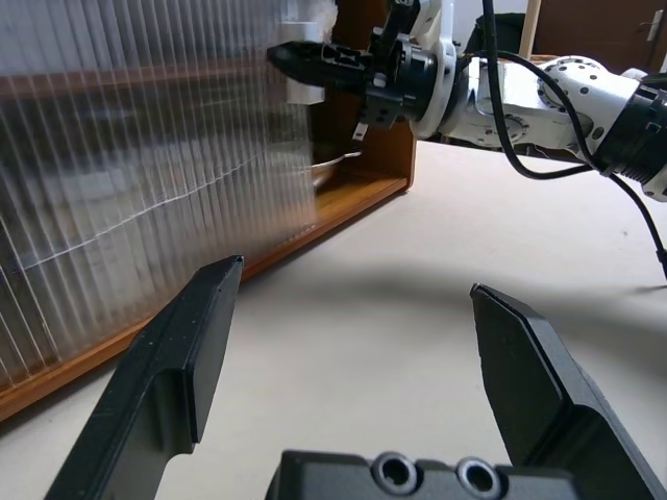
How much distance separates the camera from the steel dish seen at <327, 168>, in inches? About 19.5 in
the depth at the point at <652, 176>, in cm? About 27.0 cm
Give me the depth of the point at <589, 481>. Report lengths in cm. About 6.8 cm
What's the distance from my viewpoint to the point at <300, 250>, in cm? About 37.3 cm
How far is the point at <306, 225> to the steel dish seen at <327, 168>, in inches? About 6.2 in
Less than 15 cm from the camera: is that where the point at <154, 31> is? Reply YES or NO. NO
